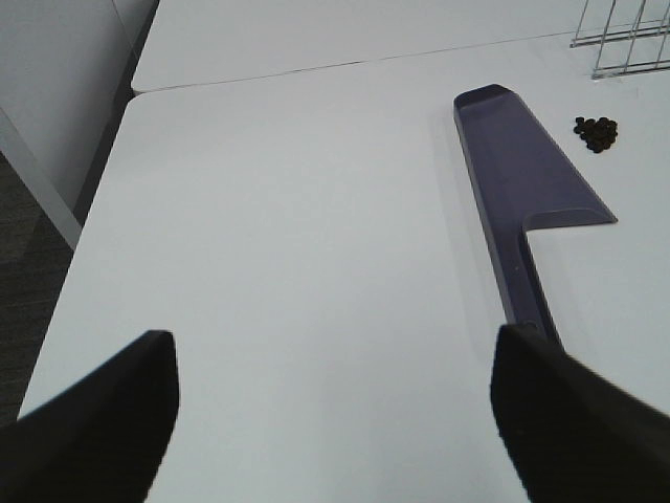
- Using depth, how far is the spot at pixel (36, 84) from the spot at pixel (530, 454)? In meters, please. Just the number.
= 0.616
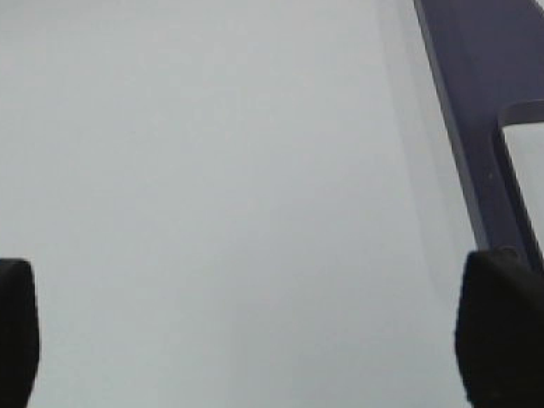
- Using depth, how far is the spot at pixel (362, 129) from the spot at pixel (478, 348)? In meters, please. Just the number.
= 0.364
